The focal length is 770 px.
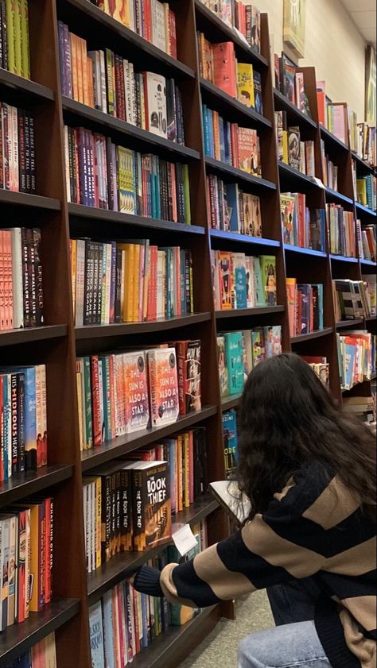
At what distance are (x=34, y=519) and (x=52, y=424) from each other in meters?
0.23

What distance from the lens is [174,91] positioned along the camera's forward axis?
264 centimetres

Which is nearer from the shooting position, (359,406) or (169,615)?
(169,615)

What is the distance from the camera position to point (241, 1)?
3.86 metres

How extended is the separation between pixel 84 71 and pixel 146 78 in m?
0.40

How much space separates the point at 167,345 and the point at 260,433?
3.10 feet

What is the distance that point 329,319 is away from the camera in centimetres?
454

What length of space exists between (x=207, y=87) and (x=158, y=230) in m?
0.56

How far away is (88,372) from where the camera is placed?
6.69 feet

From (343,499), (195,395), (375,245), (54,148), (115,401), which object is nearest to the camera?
(343,499)

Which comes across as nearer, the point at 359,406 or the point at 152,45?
the point at 152,45

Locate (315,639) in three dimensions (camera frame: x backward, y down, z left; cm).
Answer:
(-170, 68, -28)

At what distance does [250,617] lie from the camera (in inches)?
113

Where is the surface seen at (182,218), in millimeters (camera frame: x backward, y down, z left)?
(-2693, -404, 21)

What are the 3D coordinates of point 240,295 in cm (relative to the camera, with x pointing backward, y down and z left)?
(-322, -16, -22)

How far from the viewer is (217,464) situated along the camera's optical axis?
2775mm

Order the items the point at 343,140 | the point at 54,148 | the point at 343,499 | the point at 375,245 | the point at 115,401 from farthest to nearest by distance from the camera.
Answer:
the point at 375,245 > the point at 343,140 > the point at 115,401 > the point at 54,148 > the point at 343,499

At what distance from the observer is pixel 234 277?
316 cm

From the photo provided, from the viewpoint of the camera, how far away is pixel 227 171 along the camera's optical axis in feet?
9.95

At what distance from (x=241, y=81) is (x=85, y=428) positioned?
1.91 m

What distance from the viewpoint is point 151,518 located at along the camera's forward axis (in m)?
2.23

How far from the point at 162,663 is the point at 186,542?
39 cm
